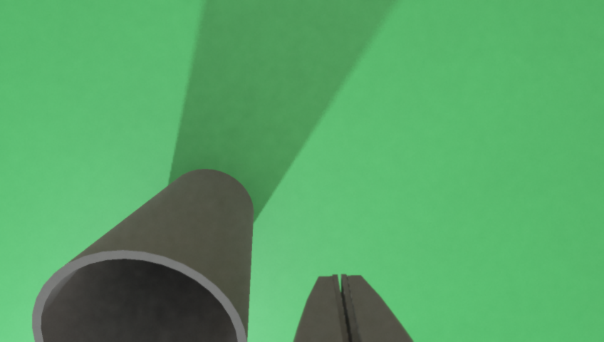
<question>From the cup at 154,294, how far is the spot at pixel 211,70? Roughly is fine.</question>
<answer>11 centimeters.</answer>
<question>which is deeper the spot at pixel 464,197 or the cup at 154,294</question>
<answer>The spot at pixel 464,197.</answer>
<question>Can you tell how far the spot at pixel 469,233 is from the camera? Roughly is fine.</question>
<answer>23 centimeters.</answer>
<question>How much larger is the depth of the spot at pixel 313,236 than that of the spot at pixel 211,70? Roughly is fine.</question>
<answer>3 centimeters.</answer>
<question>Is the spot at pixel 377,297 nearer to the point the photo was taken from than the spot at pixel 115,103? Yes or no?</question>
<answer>Yes.</answer>
